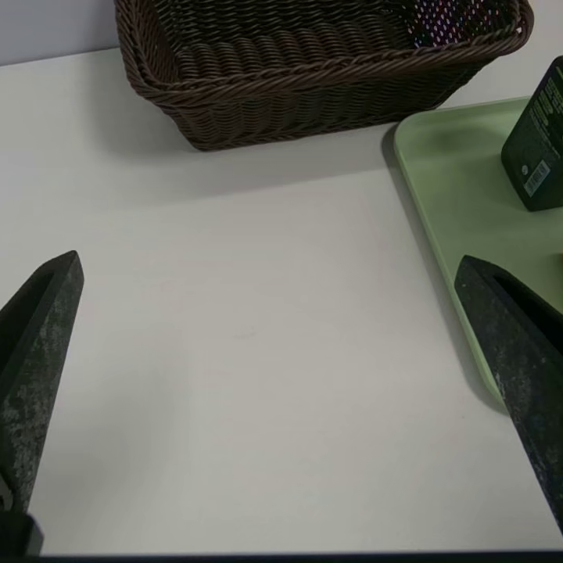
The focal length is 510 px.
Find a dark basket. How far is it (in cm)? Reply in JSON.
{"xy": [307, 80], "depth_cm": 34.4}
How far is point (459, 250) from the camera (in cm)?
38.3
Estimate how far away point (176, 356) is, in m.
0.361
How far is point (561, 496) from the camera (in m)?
0.086
